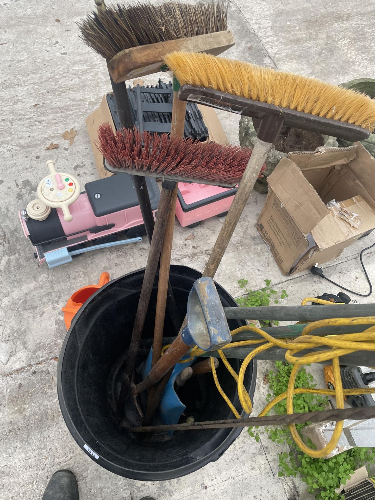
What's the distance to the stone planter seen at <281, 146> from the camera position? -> 5.4 ft.
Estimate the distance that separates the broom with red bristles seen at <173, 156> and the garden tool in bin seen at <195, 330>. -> 1.2 ft.
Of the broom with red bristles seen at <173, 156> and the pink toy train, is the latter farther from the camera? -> Yep.
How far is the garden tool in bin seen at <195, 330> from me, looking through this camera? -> 2.3 ft.
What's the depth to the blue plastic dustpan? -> 3.2 ft.
